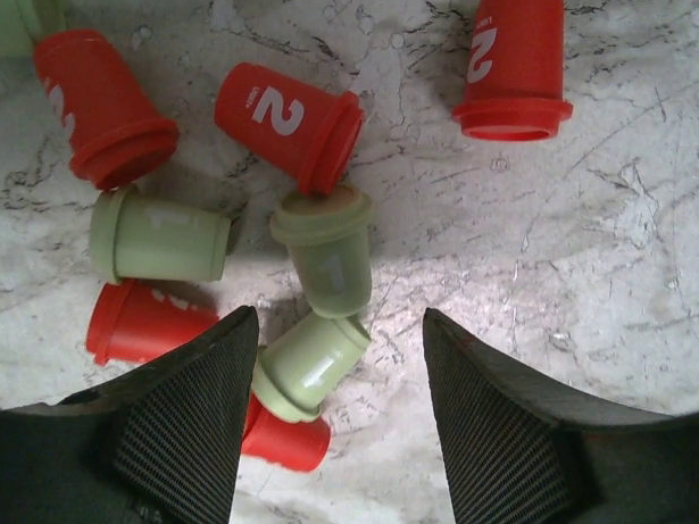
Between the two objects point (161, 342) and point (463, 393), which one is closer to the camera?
point (463, 393)

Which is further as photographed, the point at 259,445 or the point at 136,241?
the point at 259,445

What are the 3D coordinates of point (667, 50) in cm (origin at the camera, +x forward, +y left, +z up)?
(15.4, -11.0, 7.3)

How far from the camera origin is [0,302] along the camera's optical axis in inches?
7.36

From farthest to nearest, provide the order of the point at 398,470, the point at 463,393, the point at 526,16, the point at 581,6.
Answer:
the point at 398,470 > the point at 581,6 > the point at 526,16 > the point at 463,393

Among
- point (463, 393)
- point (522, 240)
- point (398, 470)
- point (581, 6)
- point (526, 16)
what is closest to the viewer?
point (463, 393)

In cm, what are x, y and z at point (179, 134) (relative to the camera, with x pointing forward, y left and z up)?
(15.1, 5.8, 4.3)

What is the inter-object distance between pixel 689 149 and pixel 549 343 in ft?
0.299

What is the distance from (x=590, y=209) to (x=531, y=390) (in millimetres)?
118

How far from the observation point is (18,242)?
0.178 m

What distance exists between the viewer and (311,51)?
0.506 feet

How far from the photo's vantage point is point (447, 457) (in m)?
0.117

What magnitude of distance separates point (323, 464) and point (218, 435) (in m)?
0.128

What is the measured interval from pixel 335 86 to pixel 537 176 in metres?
0.082

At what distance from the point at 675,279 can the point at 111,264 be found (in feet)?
0.708

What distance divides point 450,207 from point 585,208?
0.053m

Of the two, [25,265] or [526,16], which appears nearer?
[526,16]

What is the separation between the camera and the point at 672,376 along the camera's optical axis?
19.8 centimetres

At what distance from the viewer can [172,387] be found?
81 millimetres

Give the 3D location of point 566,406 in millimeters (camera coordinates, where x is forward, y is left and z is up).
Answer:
(72, -35, -23)

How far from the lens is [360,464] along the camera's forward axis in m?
0.215

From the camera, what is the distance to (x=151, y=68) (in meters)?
0.156

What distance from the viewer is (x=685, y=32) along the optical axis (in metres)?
0.152
